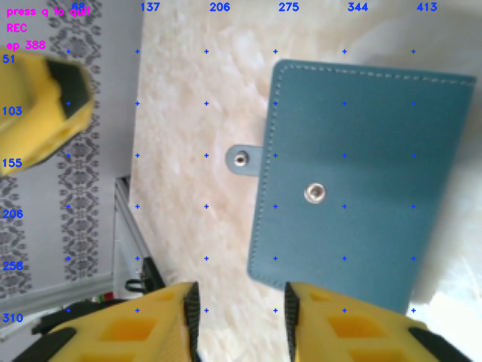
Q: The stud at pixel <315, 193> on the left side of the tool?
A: Nope.
